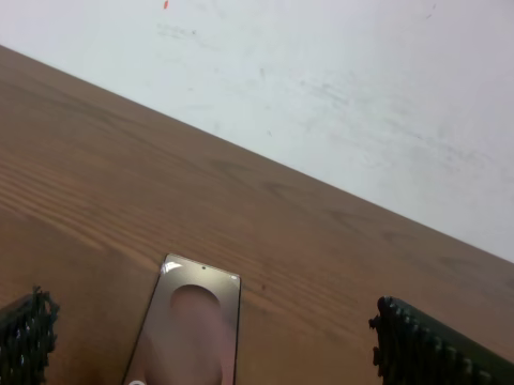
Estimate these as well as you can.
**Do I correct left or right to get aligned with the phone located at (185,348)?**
left

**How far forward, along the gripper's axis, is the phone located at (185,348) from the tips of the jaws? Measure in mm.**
112

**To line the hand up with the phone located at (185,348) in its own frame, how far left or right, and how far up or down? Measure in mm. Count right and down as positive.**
-27, 148

